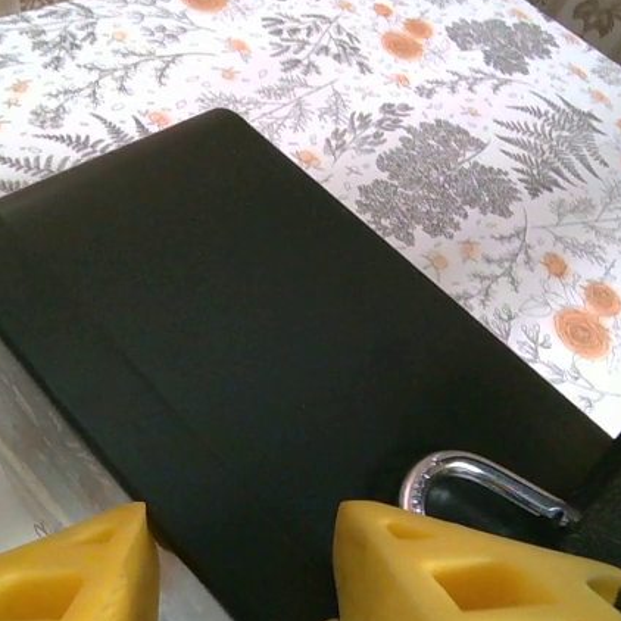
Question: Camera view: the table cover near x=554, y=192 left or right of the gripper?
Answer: right

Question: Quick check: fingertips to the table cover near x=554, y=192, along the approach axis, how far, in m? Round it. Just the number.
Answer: 0.38

